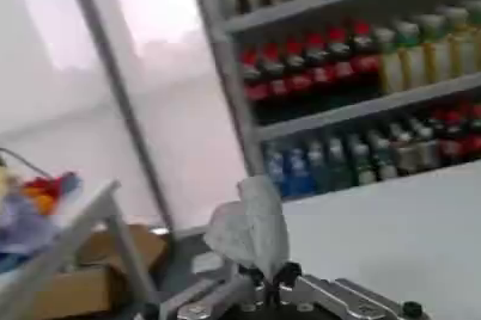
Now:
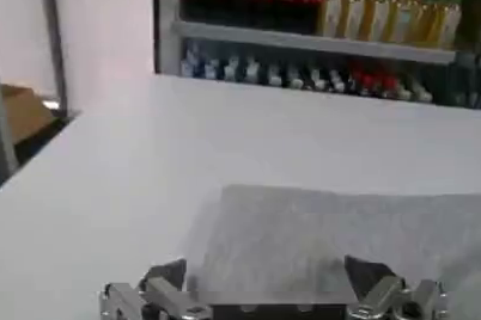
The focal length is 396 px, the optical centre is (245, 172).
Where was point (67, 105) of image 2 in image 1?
[173, 228]
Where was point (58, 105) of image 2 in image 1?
[165, 230]
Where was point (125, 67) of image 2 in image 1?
[214, 178]
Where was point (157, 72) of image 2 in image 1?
[252, 179]
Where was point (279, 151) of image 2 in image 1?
[439, 250]
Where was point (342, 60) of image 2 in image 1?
[418, 105]
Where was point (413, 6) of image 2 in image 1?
[472, 34]
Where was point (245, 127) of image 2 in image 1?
[392, 233]
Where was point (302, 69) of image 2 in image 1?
[381, 128]
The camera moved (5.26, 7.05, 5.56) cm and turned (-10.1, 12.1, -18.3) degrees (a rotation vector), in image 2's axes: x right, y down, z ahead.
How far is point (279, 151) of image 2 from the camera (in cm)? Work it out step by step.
Same point in image 1: (439, 250)
Lens distortion: small
Without the rotation = (439, 250) rotated by (10.1, -12.1, 18.3) degrees = (321, 216)
Shift in y = 216 - 151 = 65 px
Pixels from centre = 216 - 172 = 44 px
Depth = (focal length * move down - pixels from centre * move ahead) / shift = (396 * 7.05 - 44 * 5.56) / 65 = (2791.8 - 244.64) / 65 = 2547.16 / 65 = 39.2 cm
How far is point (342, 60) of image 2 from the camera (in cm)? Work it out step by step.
Same point in image 1: (418, 105)
Lens distortion: small
Without the rotation = (418, 105) rotated by (10.1, -12.1, 18.3) degrees = (353, 83)
Shift in y = 83 - 60 = 23 px
Pixels from centre = 83 - 172 = -89 px
Depth = (focal length * move down - pixels from centre * move ahead) / shift = (396 * 7.05 - (-89) * 5.56) / 23 = (2791.8 - (-494.84)) / 23 = 3286.64 / 23 = 142.9 cm
